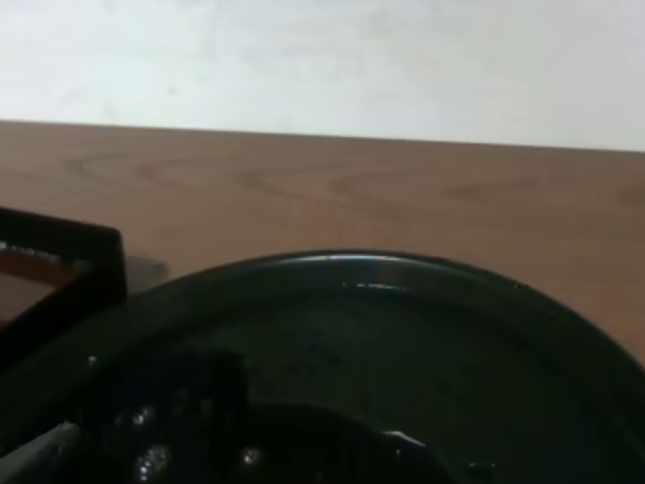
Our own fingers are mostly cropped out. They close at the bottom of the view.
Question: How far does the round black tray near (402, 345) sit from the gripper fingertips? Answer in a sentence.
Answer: The gap from the gripper tips to the round black tray is around 27.7 cm.

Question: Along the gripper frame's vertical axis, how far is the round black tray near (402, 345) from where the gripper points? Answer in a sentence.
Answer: For the arm to point straight at the round black tray near (402, 345), its up/down shift in gripper coordinates is 14.2 cm down.

